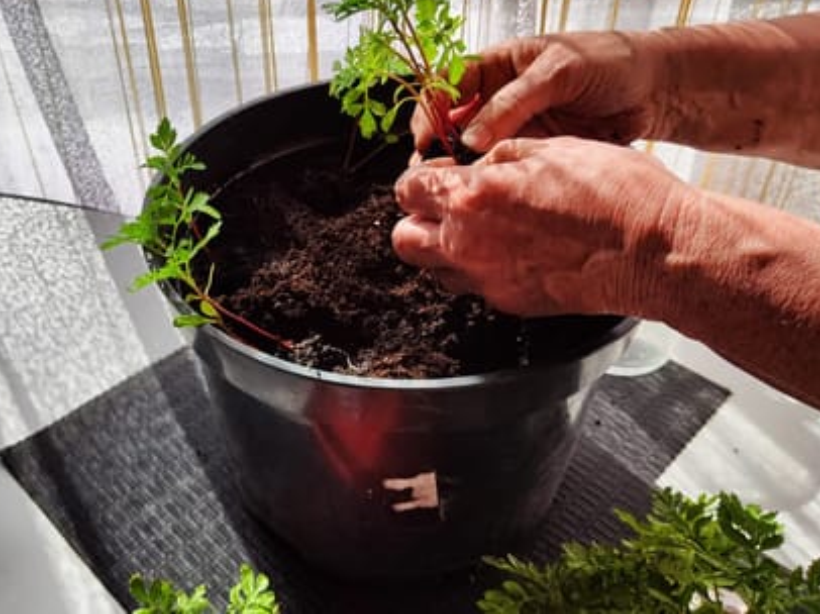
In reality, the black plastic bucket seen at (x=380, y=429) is 29.8 cm wide.
